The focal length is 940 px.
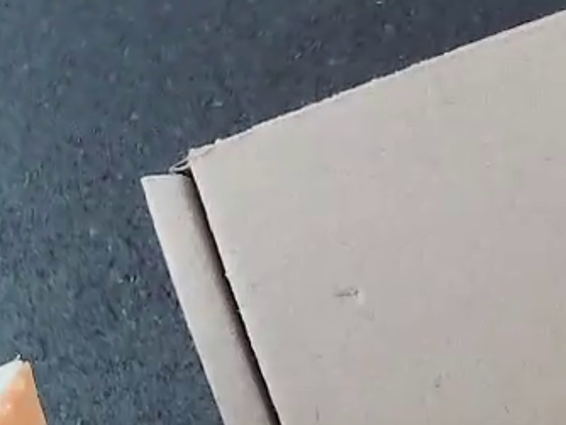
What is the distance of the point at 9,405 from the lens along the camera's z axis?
0.389ft

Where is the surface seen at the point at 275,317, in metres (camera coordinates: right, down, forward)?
(-0.001, 0.013, 0.118)

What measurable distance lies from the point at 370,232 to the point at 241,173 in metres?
0.019

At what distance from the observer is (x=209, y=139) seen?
22.1 centimetres

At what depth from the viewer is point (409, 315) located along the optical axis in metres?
0.115

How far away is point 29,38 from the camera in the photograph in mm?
238

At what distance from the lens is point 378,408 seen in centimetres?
11.4

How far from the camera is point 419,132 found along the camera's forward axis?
119mm

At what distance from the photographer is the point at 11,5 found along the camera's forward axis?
0.242 meters

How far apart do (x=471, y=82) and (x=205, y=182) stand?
0.122 feet

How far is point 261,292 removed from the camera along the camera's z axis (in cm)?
11.9

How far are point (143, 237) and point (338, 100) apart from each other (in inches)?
4.21

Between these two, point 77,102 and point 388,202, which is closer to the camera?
point 388,202

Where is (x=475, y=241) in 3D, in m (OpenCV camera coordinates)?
(0.024, 0.004, 0.116)

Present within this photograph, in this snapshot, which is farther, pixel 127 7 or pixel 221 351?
pixel 127 7

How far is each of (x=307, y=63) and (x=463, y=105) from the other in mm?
105

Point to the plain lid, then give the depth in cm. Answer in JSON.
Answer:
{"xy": [549, 302], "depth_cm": 11.3}
